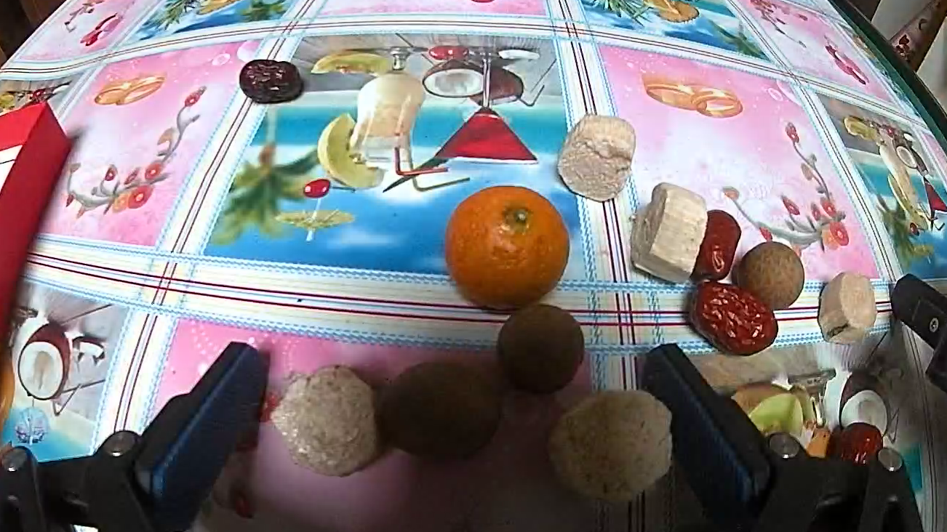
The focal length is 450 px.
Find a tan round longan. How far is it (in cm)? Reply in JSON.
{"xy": [772, 276], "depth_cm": 10.7}
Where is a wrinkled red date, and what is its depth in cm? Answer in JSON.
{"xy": [719, 245], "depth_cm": 11.4}
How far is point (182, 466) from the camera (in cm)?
6.4
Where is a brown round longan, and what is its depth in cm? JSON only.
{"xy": [539, 347], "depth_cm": 9.8}
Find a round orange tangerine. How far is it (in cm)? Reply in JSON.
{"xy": [505, 245], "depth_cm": 10.5}
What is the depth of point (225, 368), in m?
0.093
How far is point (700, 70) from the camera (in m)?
0.192
